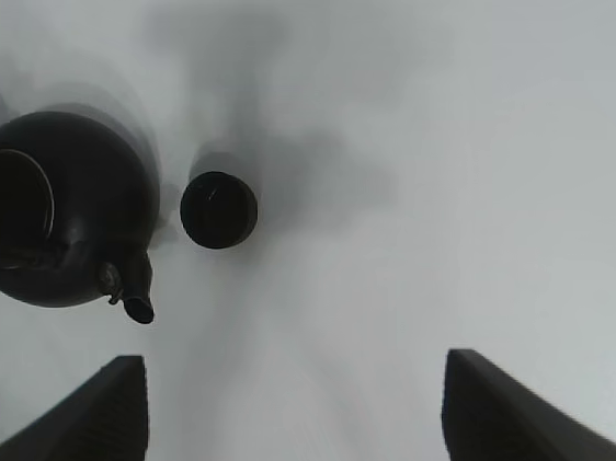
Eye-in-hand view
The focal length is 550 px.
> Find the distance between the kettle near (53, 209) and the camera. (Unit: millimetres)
Estimated at 339 millimetres.
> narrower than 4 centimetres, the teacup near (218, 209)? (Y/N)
N
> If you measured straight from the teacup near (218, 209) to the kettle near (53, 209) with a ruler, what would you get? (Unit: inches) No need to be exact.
roughly 4 inches
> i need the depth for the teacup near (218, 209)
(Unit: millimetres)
Its depth is about 385 millimetres.
